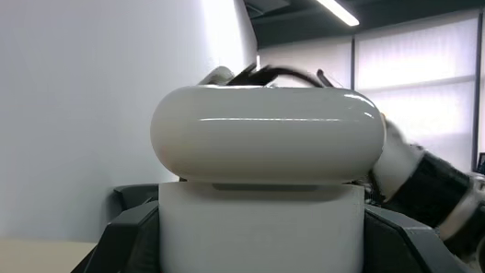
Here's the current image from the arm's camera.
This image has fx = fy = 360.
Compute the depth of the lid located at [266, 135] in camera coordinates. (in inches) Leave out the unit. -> 3.0
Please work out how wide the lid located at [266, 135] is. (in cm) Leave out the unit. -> 2.1
